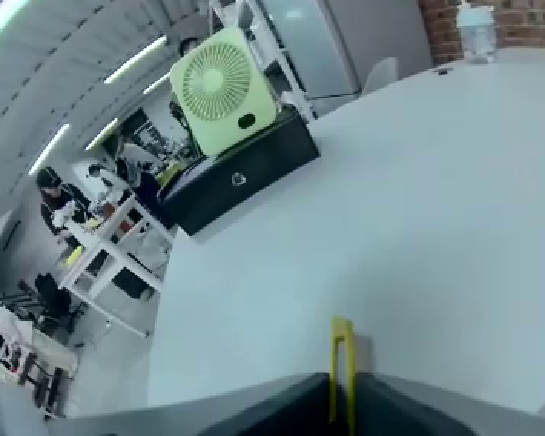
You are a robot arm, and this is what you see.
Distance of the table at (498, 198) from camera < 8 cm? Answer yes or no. no
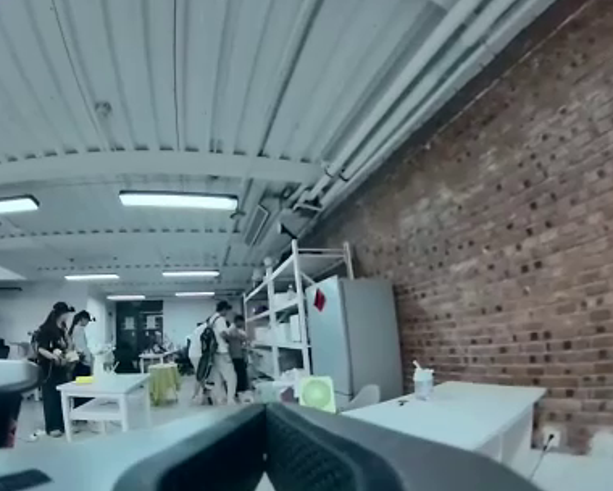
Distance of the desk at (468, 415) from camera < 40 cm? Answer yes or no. no
